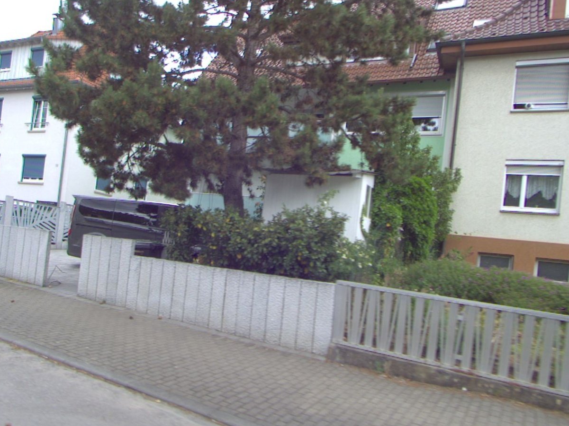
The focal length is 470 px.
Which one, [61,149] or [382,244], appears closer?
[382,244]

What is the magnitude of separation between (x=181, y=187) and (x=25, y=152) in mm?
18271

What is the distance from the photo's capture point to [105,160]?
895 cm

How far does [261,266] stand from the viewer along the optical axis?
25.3 feet

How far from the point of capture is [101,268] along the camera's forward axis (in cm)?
850

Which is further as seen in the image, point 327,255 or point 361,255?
point 361,255

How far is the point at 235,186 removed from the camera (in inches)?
386

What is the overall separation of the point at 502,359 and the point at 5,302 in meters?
7.45

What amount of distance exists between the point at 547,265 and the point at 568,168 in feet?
8.88

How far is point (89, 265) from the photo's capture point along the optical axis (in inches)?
341

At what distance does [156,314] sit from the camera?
7813 mm

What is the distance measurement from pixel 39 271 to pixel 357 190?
21.6 ft

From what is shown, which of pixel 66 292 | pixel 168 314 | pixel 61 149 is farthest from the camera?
pixel 61 149

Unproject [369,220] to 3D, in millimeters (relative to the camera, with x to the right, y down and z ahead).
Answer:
(1599, 147, 9094)

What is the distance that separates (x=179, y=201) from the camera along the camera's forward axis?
8240 millimetres

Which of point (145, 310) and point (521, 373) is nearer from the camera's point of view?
point (521, 373)

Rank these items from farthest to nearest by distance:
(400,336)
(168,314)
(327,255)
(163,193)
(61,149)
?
(61,149) > (163,193) > (168,314) > (327,255) > (400,336)

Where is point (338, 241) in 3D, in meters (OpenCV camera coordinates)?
(0.79, 0.42, 7.09)

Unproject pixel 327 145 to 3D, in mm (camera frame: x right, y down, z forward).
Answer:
(737, -1146, 8478)

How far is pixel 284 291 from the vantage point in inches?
271

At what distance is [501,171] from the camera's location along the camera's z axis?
48.2 feet

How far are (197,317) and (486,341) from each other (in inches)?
166

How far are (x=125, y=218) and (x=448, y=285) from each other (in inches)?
327
